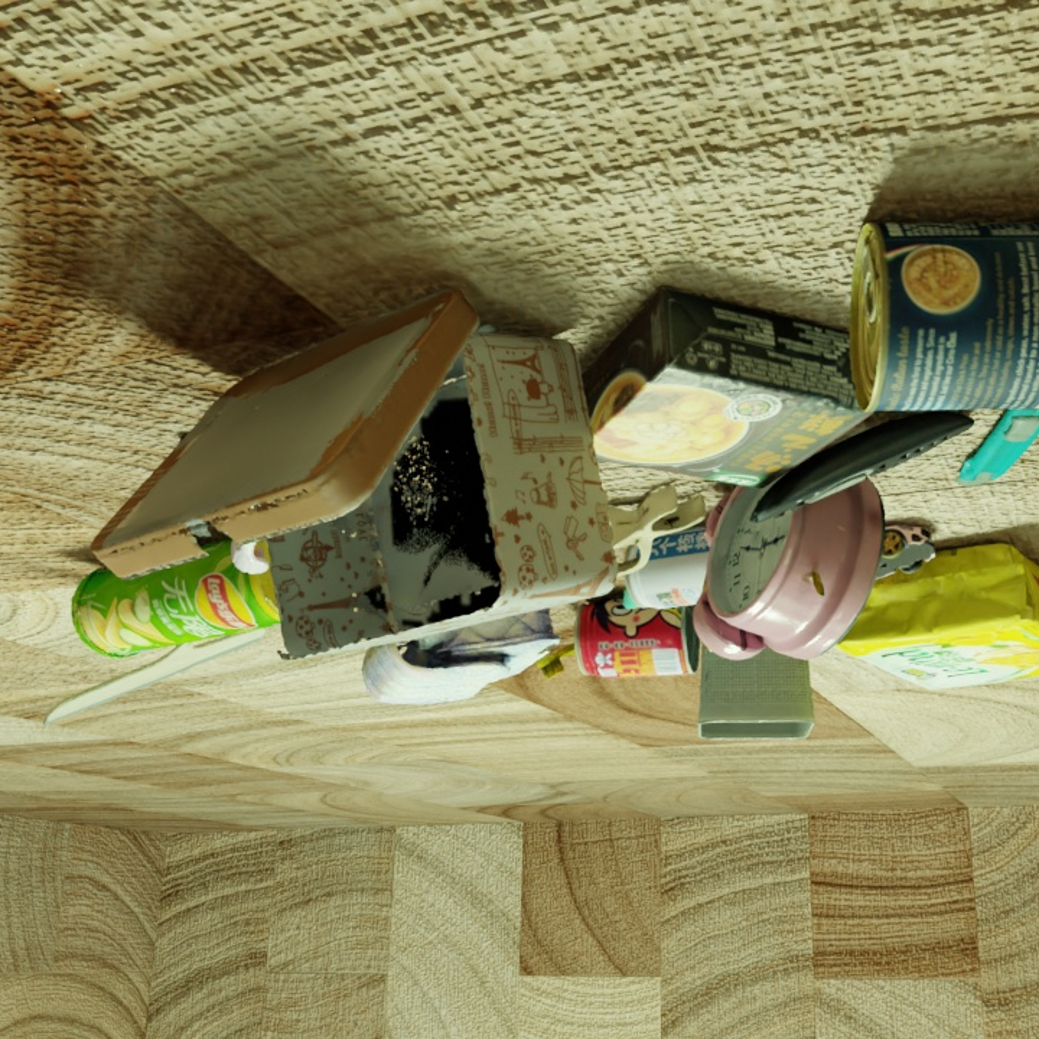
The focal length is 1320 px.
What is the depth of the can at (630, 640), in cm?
109.2
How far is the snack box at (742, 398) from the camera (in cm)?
65.2
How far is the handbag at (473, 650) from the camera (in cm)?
107.2
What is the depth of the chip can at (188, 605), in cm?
95.4
